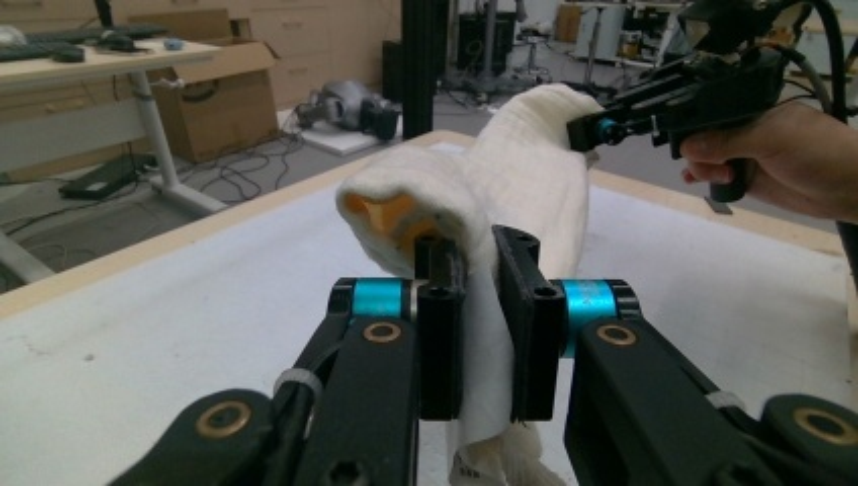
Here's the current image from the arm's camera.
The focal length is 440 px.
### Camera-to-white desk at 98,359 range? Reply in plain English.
Around 303 mm.

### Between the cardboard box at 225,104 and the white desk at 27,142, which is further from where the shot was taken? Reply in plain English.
The cardboard box, by depth.

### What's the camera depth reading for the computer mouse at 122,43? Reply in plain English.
1374 mm from the camera.

